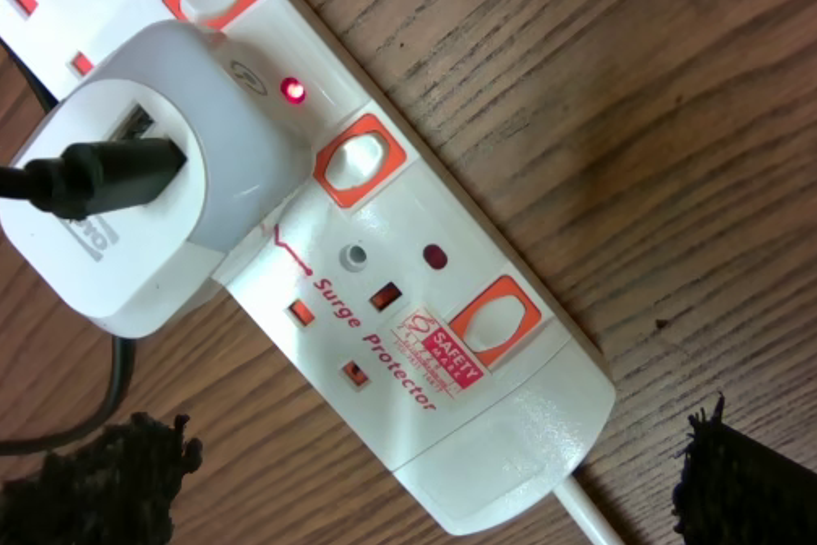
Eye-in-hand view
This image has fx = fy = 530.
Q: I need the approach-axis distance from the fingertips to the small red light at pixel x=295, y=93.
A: The small red light at pixel x=295, y=93 is 6.4 cm ahead.
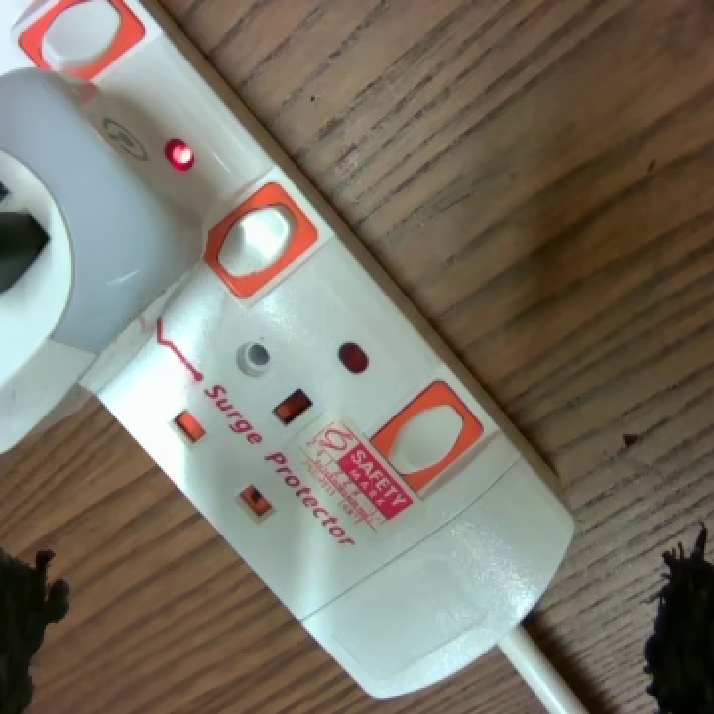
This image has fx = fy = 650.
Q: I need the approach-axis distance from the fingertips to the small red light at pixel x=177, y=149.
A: The small red light at pixel x=177, y=149 is 6.4 cm ahead.
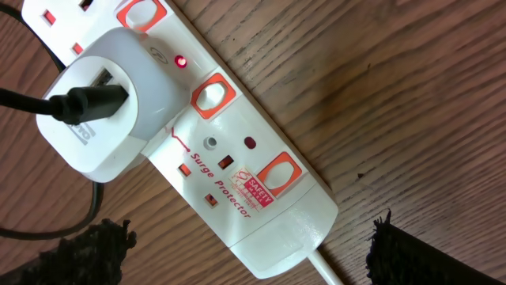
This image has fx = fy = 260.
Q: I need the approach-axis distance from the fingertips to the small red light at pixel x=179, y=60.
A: The small red light at pixel x=179, y=60 is 6.4 cm ahead.
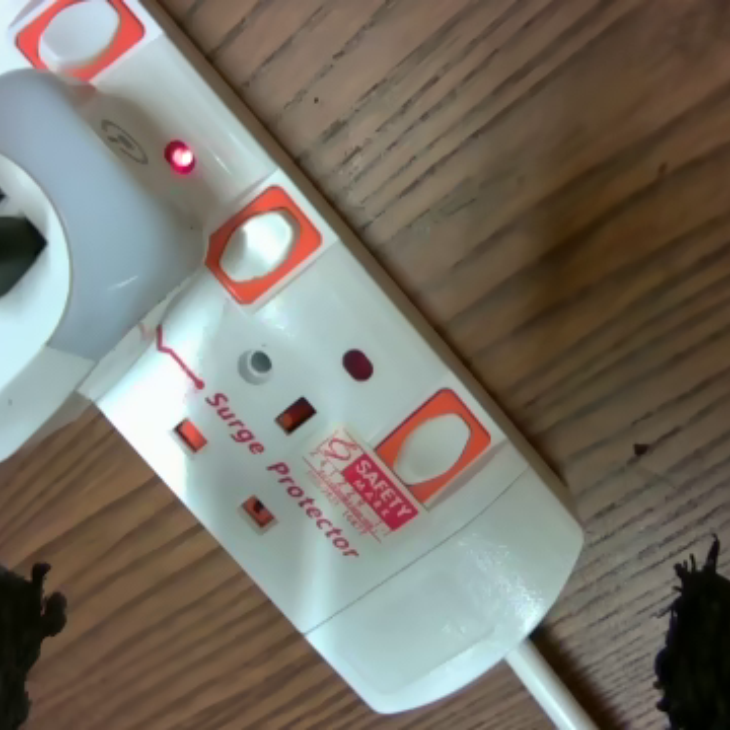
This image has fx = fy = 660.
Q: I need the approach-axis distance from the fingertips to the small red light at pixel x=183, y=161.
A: The small red light at pixel x=183, y=161 is 6.4 cm ahead.
